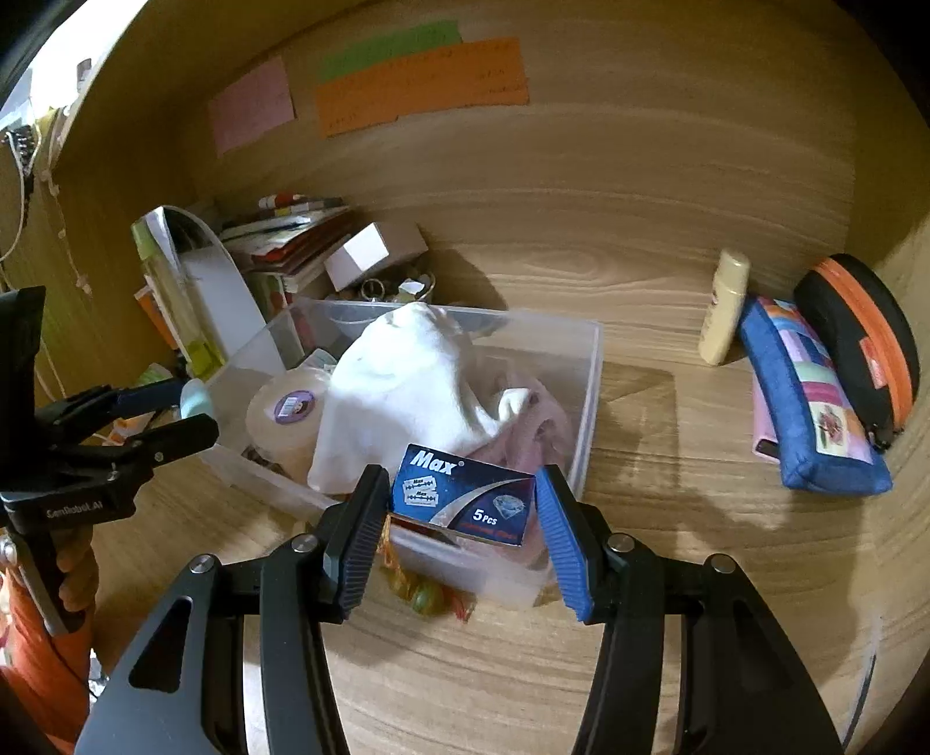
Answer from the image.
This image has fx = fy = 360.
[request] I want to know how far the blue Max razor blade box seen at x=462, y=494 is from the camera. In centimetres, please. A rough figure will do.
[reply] It's 12 centimetres away.
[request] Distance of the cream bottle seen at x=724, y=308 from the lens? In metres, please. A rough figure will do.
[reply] I'd say 0.23 metres.
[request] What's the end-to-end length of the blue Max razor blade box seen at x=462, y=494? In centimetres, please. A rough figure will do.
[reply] My estimate is 5 centimetres.
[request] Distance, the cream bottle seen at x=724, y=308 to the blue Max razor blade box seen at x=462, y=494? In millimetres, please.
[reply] It's about 257 millimetres.
